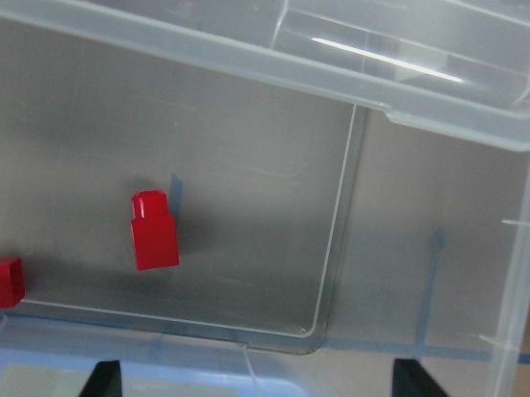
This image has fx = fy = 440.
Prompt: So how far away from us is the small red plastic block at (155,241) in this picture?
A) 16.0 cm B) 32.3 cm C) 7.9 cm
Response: B

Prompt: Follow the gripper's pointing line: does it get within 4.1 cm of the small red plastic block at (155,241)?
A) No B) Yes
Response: A

